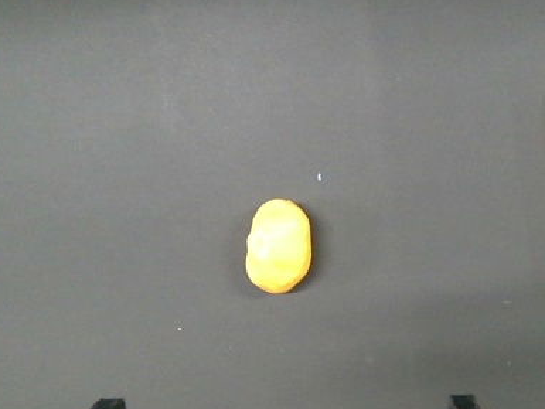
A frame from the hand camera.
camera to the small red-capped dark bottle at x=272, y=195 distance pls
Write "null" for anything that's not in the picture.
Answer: null
Where in the image can you see the potato? Write "null" for anything that's not in the picture.
Answer: x=279, y=246
